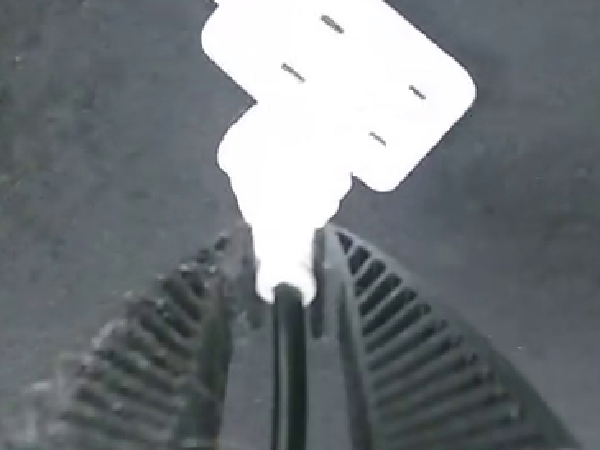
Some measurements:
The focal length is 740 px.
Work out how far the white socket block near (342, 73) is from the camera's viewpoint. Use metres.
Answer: Roughly 0.147 metres.
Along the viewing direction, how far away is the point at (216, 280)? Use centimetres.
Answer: Roughly 11.7 centimetres.
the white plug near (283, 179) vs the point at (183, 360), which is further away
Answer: The white plug near (283, 179).
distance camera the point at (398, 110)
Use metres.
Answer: Roughly 0.150 metres.
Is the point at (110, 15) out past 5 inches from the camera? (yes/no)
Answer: Yes.
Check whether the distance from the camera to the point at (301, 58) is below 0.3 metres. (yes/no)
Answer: Yes.
